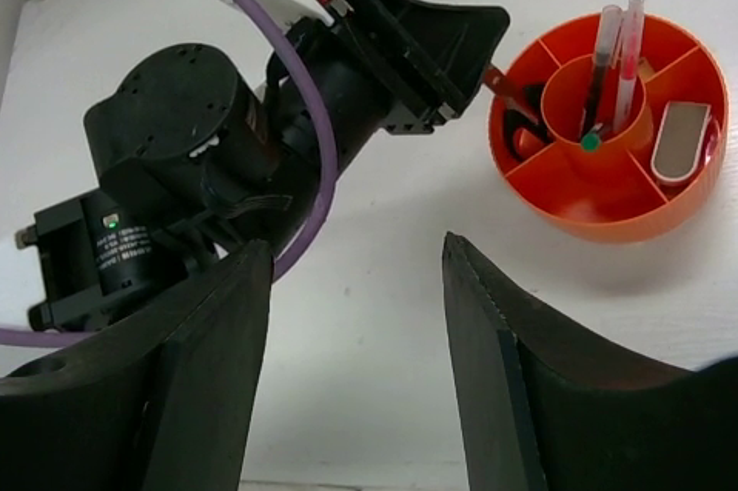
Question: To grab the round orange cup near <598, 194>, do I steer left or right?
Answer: I'm going with right.

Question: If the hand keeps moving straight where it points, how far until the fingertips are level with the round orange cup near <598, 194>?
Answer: 18.7 centimeters.

